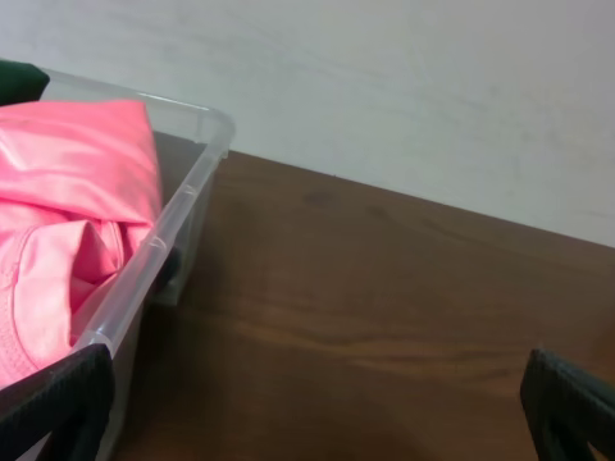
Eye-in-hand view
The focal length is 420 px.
Prompt: Please identify which of the spot at pixel (604,318) and the pale wall at pixel (449,88) is nearest the camera.
Response: the spot at pixel (604,318)

Prompt: How do the spot at pixel (92,172) and the spot at pixel (582,132) compare, which is closer to the camera?
Response: the spot at pixel (92,172)

Prompt: How far is the spot at pixel (92,172) to the pale wall at pixel (449,88)? A rough figure will do.
Response: 480 millimeters

Prompt: Camera-to-spot at pixel (87,258) range? A rough figure will do.
Response: 160 millimeters

